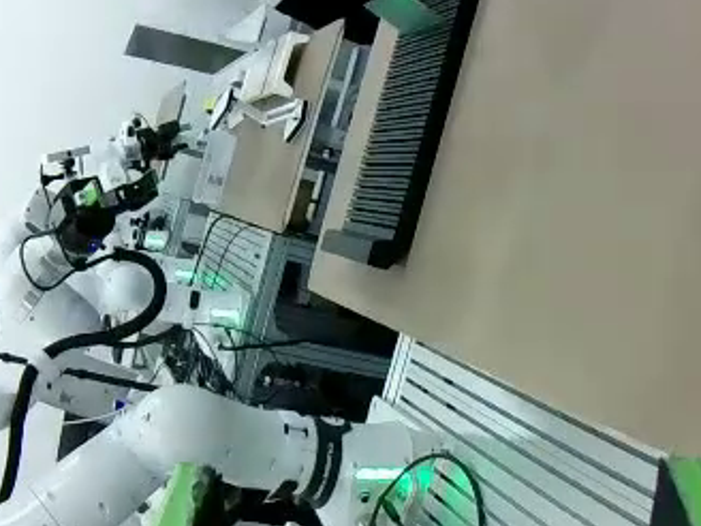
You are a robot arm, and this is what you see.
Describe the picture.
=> A tilted view shows white robot arms with black cables and green lights next to tan tables, one of which holds a dark slotted rack.
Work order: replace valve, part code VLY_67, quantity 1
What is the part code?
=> The part code is VLY_67.
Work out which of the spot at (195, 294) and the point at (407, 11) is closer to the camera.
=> Between the spot at (195, 294) and the point at (407, 11), the lens is nearest to the point at (407, 11).
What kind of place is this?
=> It looks like a robotics lab with robot arms beside worktables.
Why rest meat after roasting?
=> Resting helps the meat keep its juices when it is cut.
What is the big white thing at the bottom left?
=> It is part of a white robot arm.
